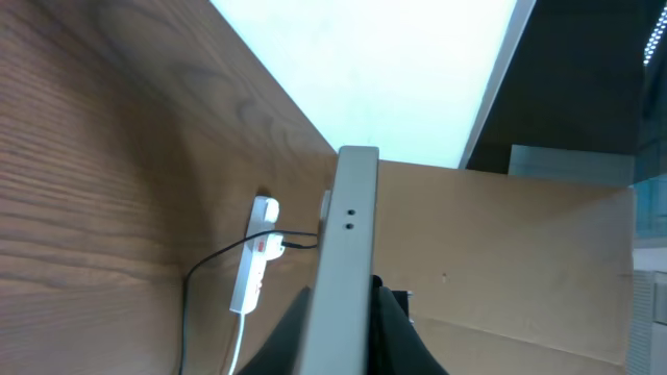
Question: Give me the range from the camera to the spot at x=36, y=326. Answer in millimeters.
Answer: About 284 mm.

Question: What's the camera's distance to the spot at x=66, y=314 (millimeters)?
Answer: About 306 mm.

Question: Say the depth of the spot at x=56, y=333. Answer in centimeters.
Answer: About 30.1 cm.

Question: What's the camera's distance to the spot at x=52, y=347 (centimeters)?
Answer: About 30.0 cm.

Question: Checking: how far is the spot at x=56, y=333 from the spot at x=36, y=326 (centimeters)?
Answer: About 2.2 cm.

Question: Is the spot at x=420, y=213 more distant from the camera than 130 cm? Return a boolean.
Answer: False

